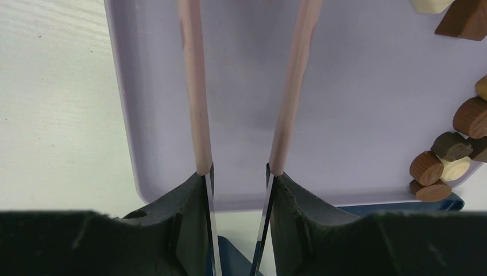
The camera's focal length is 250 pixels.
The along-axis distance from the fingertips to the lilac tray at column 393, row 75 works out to 0.055 m.
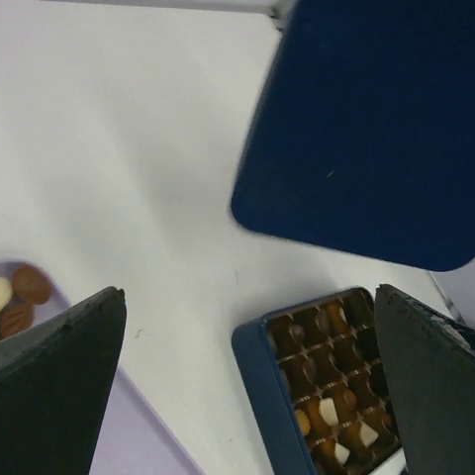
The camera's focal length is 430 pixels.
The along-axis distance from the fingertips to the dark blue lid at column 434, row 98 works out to 0.107 m.
